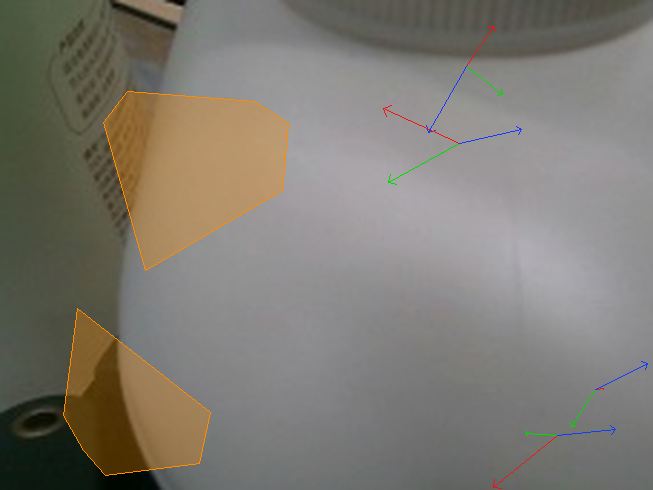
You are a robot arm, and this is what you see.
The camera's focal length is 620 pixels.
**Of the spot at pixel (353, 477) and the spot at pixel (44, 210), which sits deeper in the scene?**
The spot at pixel (44, 210)

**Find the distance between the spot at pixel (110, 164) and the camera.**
12.3cm

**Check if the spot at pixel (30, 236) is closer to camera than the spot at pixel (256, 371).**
No

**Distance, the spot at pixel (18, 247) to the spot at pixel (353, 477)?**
8.3cm

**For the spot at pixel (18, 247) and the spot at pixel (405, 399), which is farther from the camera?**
The spot at pixel (18, 247)

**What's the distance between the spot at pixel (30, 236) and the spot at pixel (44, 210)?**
0.5cm

